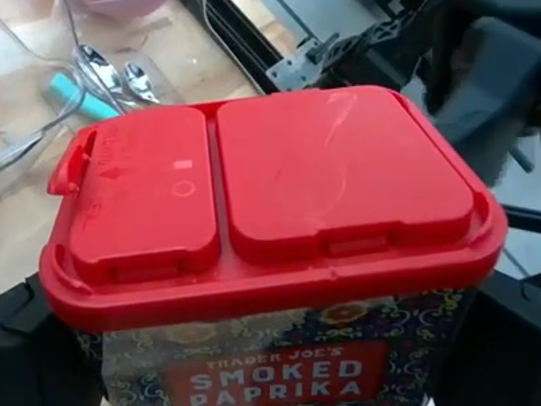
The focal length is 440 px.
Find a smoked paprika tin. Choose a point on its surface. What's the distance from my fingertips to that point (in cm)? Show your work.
Where the fingertips would meet: pixel (261, 244), depth ≈ 11.0 cm
Smoked paprika tin: pixel (273, 250), depth ≈ 5.8 cm
Forward = object depth − fingertip depth = 5.8 − 11.0 = -5.2 cm
Right of the fingertips ≈ -0.3 cm
Down from the fingertips ≈ -0.8 cm
Distance = √(forward² + right² + down²) = √((-5.2)² + (-0.3)² + (-0.8)²) = 5.3 cm
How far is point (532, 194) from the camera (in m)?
3.241
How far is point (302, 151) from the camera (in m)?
0.070
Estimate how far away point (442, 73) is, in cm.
17.7
